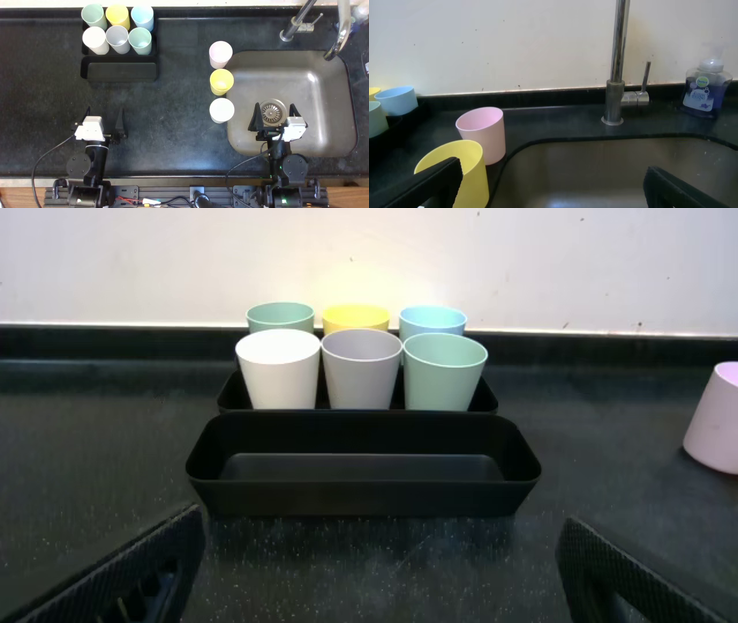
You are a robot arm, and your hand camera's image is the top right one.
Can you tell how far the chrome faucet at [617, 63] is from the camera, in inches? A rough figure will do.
Depth: 14 in.
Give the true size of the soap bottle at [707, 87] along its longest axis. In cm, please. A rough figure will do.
Roughly 12 cm at its longest.
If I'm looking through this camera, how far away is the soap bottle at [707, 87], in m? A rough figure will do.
Maybe 0.36 m.
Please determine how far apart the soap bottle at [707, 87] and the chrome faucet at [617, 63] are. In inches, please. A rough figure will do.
7 in or so.
